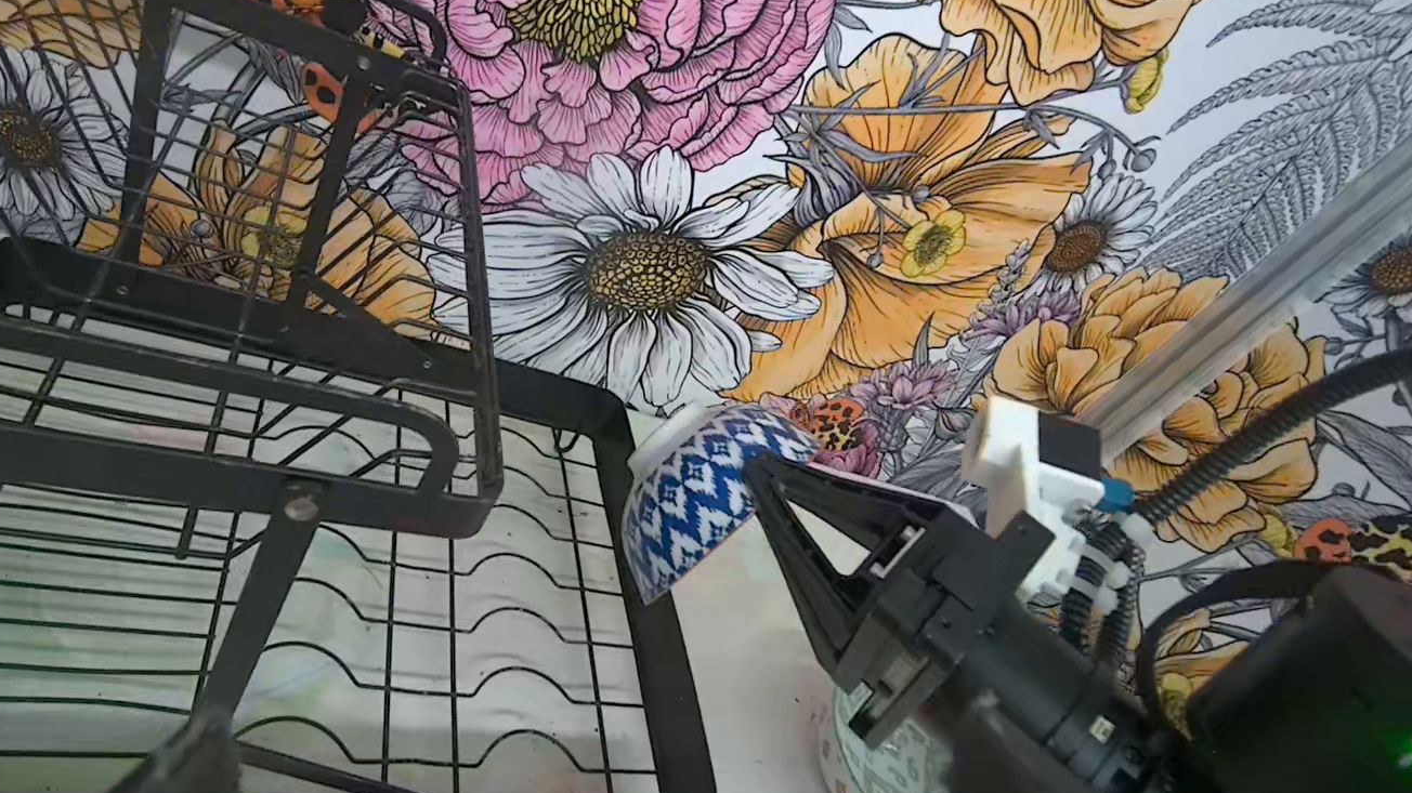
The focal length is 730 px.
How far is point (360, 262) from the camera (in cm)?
57.6
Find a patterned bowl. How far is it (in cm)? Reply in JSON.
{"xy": [684, 509], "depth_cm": 33.5}
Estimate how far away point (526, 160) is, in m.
0.54
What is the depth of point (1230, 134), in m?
0.61
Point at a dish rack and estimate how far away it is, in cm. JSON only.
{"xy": [425, 657], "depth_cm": 41.5}
